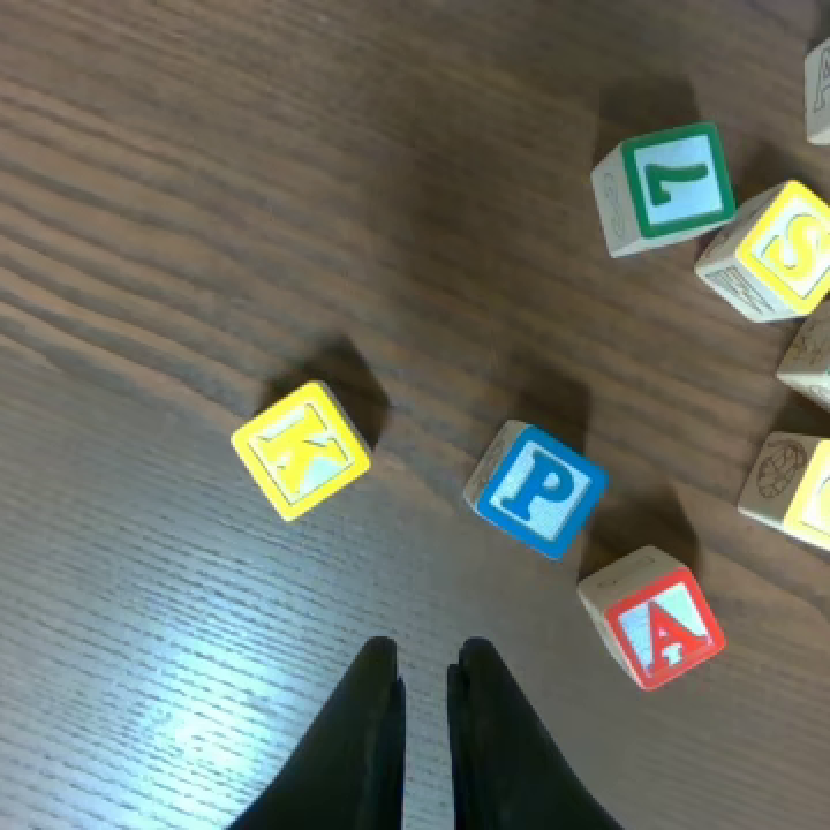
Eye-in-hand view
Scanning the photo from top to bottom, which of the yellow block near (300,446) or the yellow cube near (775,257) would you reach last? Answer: The yellow block.
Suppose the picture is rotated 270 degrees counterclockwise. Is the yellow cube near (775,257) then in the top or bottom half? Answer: Bottom.
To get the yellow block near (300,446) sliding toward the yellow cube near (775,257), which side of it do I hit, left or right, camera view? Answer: Left.
